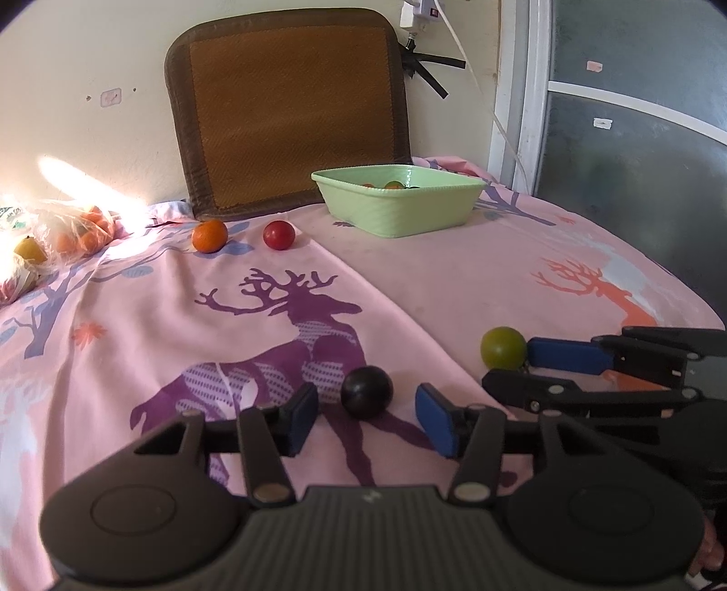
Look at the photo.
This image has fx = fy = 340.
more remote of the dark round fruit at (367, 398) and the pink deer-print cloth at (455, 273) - The pink deer-print cloth.
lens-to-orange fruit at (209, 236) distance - 29.7 centimetres.
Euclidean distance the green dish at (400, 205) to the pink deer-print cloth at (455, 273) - 8.5 centimetres.
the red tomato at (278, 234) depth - 29.8 centimetres.
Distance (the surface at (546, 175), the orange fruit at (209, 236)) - 65.7 centimetres.
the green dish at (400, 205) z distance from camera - 30.8 centimetres.
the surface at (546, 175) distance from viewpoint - 61.4 centimetres.
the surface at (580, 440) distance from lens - 7.5 centimetres.
